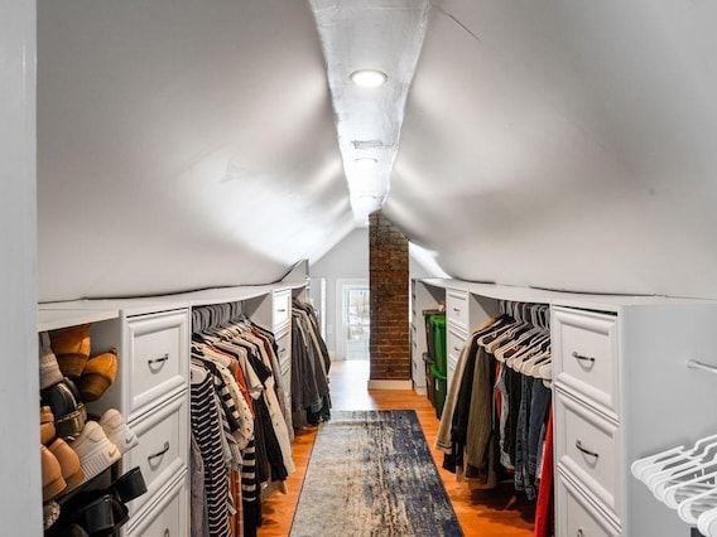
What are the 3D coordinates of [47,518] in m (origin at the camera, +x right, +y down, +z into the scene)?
(-0.60, 0.48, 1.06)

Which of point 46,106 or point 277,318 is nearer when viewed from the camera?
point 46,106

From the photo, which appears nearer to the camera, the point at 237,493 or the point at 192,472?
the point at 192,472

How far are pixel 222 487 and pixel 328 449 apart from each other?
87.1 inches

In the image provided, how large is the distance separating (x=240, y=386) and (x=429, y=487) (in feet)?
5.30

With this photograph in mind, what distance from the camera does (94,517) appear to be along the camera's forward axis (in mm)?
1216

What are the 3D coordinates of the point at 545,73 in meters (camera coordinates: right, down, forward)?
(0.50, -0.52, 1.46)

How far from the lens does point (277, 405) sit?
9.88 feet

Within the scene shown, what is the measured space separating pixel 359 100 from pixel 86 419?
1715 millimetres

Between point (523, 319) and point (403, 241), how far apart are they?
3.51 metres

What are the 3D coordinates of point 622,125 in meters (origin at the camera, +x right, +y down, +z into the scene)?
(0.67, -0.36, 1.39)

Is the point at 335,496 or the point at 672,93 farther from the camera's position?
the point at 335,496

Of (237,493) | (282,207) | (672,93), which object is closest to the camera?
(672,93)

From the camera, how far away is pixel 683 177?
4.48ft

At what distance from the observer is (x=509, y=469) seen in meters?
2.89

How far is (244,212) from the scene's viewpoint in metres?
2.79

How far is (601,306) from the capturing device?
5.26 feet

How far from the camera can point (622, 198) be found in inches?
66.7

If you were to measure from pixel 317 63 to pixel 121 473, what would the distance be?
4.72ft

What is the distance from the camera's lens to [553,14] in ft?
4.06

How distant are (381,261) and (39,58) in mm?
5578

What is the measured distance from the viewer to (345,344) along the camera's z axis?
867cm

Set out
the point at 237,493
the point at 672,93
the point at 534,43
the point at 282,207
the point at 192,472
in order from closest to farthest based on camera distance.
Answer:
the point at 672,93
the point at 534,43
the point at 192,472
the point at 237,493
the point at 282,207
